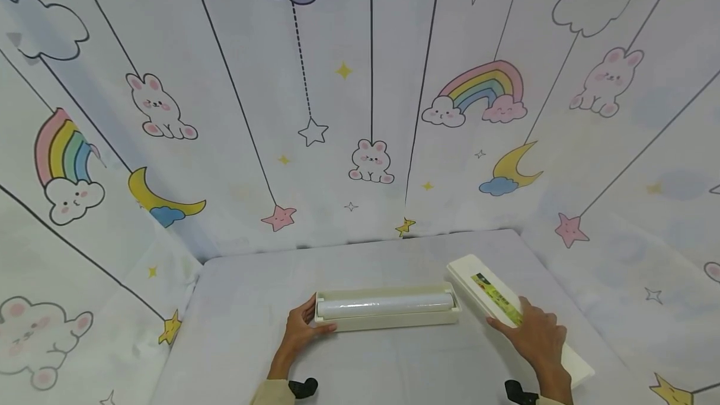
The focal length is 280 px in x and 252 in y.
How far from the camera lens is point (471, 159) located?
0.724 m

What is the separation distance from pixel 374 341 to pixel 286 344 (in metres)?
0.209

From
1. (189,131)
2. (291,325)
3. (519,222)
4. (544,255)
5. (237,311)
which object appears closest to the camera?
(189,131)

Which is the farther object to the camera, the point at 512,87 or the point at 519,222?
the point at 519,222

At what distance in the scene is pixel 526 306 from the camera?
0.611m

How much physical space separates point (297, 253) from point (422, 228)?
0.410 m

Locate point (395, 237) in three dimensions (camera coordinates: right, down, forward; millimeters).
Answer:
(114, 128, 905)

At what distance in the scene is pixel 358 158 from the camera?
67.1 centimetres

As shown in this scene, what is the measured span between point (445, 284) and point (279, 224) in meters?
0.507

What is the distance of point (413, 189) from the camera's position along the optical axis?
78.3 centimetres

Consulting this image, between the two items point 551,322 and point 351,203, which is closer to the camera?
point 551,322

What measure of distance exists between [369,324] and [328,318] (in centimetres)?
10.2

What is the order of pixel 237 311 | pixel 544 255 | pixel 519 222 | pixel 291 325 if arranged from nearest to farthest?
pixel 291 325 → pixel 237 311 → pixel 544 255 → pixel 519 222

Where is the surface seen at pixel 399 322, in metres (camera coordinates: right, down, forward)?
(0.098, 0.331, 0.684)

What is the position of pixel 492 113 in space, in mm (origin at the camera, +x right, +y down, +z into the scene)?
(297, -223, 629)

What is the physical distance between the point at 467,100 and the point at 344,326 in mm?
626

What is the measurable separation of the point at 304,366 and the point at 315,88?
648mm

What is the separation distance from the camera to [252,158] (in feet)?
2.086

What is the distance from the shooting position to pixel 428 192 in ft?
2.607

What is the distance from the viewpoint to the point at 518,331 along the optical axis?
554 mm

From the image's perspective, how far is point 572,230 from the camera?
0.720 metres

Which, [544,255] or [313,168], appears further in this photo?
[544,255]

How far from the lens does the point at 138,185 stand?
635 millimetres
